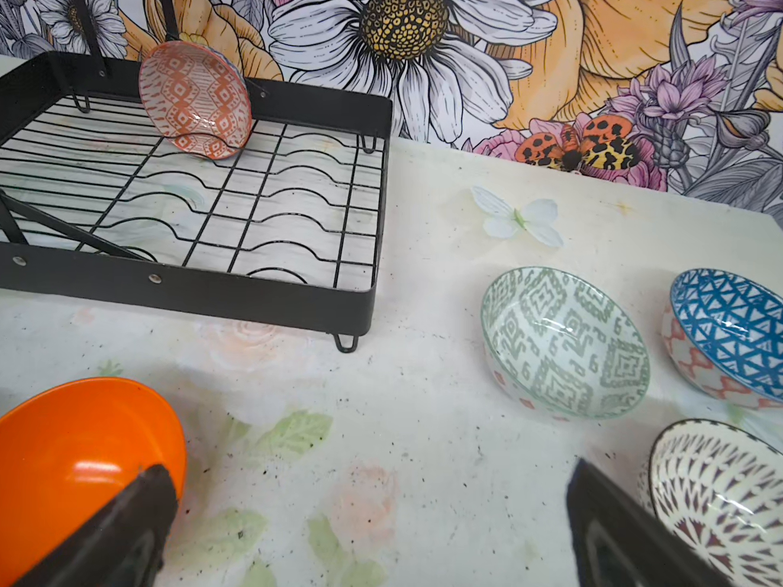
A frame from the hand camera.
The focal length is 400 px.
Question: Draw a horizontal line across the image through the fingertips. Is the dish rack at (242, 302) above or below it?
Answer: Above

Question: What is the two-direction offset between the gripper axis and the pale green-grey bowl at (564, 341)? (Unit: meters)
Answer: Right: 0.162m and down: 0.124m

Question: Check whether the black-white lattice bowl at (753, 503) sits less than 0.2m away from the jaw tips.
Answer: No

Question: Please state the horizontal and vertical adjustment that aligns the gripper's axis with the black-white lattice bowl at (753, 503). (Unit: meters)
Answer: Right: 0.237m and down: 0.151m

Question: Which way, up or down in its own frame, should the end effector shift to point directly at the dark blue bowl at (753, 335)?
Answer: Down

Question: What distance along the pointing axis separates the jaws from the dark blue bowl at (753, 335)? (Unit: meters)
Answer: 0.218m

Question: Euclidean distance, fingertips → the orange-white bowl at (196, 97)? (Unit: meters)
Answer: 0.430m

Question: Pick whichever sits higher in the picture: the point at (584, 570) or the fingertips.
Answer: The fingertips

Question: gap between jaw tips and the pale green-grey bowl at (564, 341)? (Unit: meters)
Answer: 0.292m

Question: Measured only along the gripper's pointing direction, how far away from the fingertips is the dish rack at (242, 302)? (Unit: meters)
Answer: 0.178m

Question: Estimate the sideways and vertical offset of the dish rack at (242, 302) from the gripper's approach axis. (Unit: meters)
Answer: Left: 0.093m and down: 0.069m

